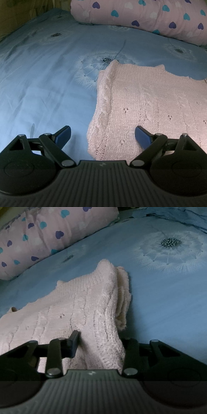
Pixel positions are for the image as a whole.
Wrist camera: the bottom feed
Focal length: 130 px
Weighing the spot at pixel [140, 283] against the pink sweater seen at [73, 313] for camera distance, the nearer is the pink sweater seen at [73, 313].
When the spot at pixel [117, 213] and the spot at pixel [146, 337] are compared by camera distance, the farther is the spot at pixel [117, 213].
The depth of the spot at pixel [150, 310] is 16 centimetres.
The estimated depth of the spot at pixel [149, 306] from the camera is 17 centimetres.
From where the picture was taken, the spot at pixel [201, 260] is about 17 centimetres away.
